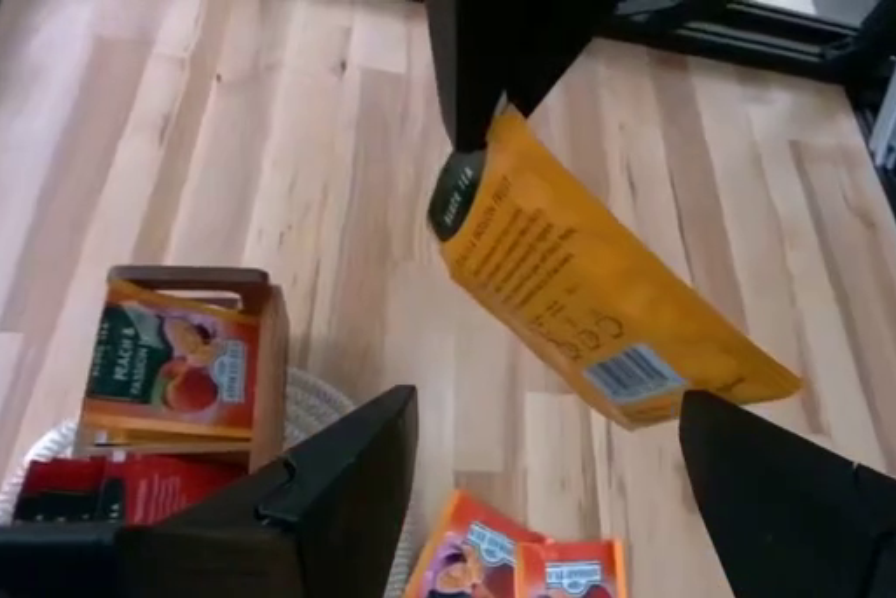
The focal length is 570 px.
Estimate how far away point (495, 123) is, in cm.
10.0
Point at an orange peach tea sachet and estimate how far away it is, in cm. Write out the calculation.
Location: (458, 597)
Opposite edges: (420, 556), (514, 597)
Size in the image = sqrt((514 - 420)^2 + (597 - 556)^2) = 103 px
Physical size ≈ 5.5 cm
Distance = focal length * physical size / size in the image = 570 * 5.5 / 103 = 30.4 cm
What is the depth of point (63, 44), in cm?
38.3
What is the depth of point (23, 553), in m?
0.034
